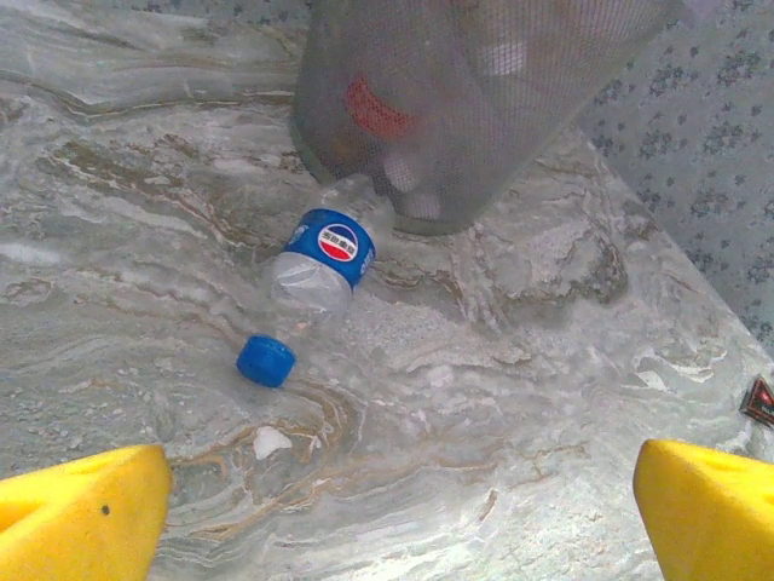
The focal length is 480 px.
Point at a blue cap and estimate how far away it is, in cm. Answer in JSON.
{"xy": [267, 360], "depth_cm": 26.7}
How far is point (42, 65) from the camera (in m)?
0.35
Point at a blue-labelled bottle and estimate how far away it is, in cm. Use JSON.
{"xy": [345, 226], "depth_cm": 30.8}
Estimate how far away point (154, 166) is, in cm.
34.5
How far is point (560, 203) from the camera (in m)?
0.55
